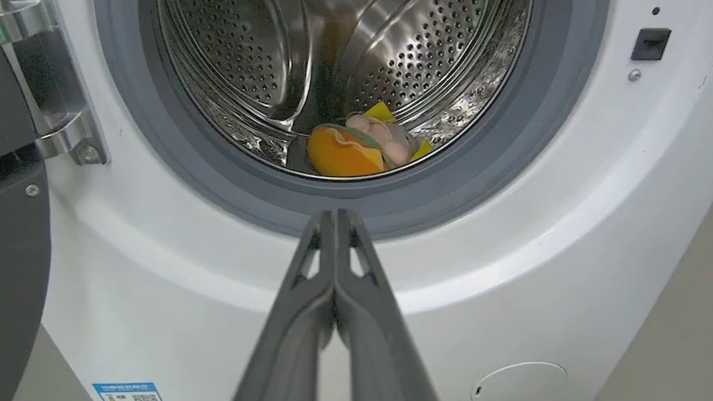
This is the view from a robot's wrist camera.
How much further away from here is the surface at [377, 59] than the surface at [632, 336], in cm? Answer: Approx. 19.6 centimeters
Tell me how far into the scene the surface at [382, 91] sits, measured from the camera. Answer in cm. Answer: Approx. 67.6 centimeters
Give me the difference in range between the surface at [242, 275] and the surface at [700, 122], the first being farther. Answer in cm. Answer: Approx. 8.2 centimeters
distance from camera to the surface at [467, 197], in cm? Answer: Approx. 35.5 centimeters
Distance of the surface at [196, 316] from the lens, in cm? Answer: Approx. 39.2 centimeters
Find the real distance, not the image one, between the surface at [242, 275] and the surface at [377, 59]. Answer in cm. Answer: Approx. 41.6 centimeters
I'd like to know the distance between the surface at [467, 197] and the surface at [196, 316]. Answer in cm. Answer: Approx. 27.3 centimeters
